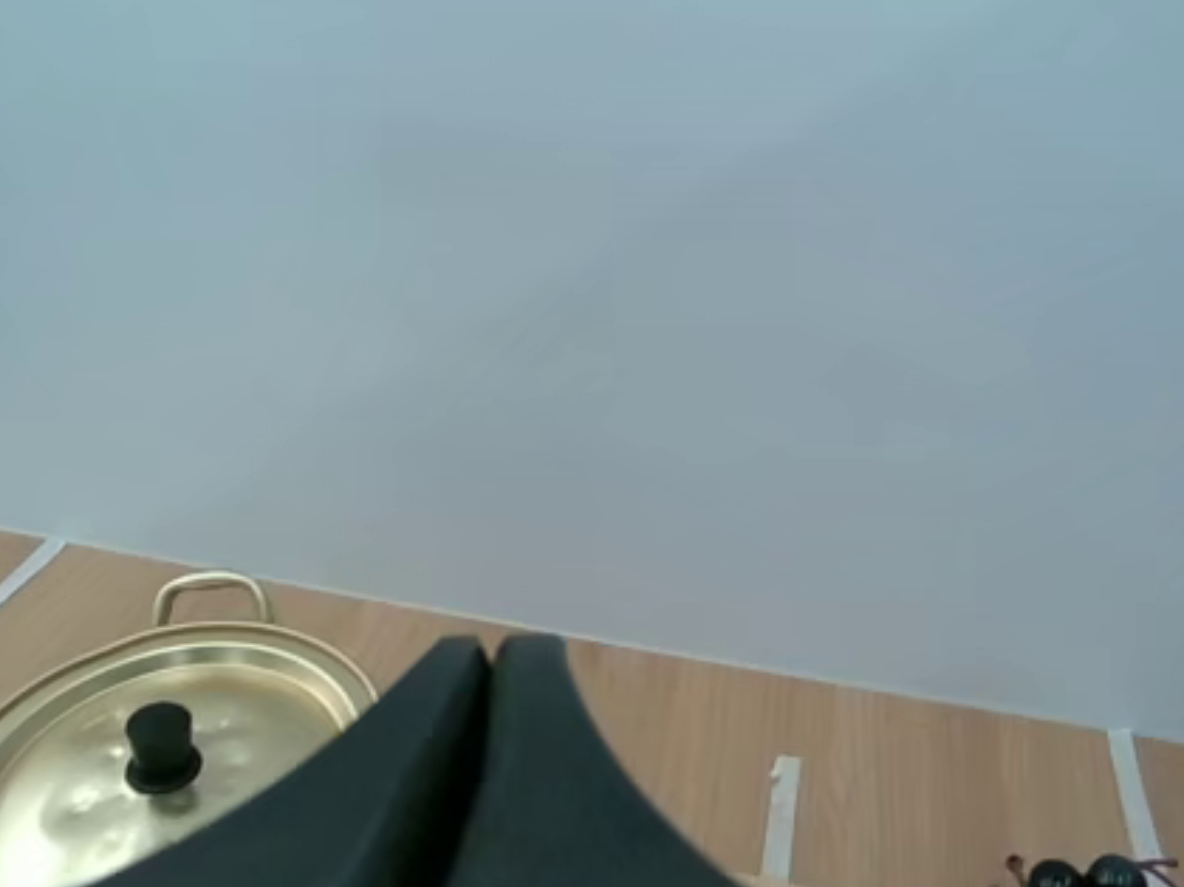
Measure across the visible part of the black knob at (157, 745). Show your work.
True span ≈ 3.3 cm
Opposite edges: (147, 705), (169, 789)
Span in the image = sqrt((169 - 147)^2 + (789 - 705)^2) = 87 px
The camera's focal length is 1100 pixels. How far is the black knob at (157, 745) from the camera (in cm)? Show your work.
Depth = focal length * true span / span in the image = 1100 * 3.3 / 87 = 41.7 cm
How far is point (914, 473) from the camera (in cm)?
51.3
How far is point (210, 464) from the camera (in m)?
0.61
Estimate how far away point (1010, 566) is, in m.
0.53
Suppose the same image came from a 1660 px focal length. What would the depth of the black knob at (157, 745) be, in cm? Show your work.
Depth = focal length * true span / span in the image = 1660 * 3.3 / 87 = 63.0 cm
